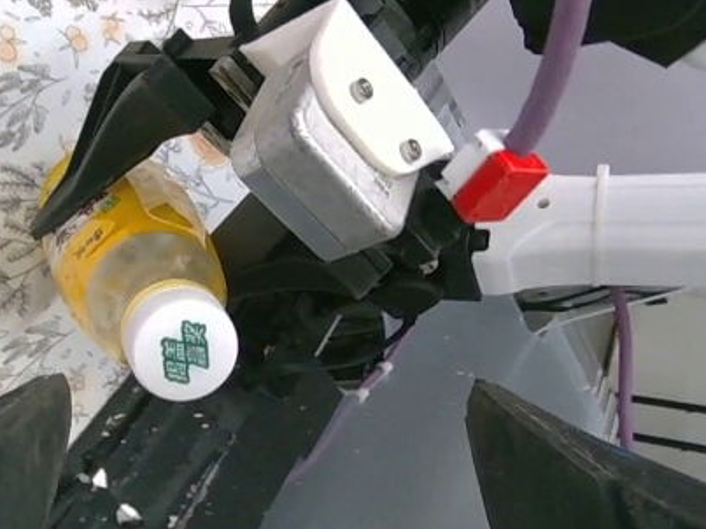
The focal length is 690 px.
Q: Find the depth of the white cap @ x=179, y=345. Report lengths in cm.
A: Roughly 17.8 cm from the viewpoint.
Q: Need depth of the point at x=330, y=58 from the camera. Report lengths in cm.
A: Depth: 15.9 cm.
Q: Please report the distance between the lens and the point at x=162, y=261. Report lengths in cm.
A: 20.9 cm, roughly.
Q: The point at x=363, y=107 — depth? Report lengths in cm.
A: It's roughly 16.4 cm from the lens.
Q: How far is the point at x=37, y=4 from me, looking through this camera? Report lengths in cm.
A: It's about 37.8 cm away.
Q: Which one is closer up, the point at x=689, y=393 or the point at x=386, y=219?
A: Pretty sure it's the point at x=386, y=219.
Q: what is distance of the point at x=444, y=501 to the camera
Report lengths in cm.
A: Roughly 61.3 cm from the viewpoint.
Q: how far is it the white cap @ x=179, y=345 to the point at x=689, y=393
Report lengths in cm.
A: The distance is about 264.7 cm.
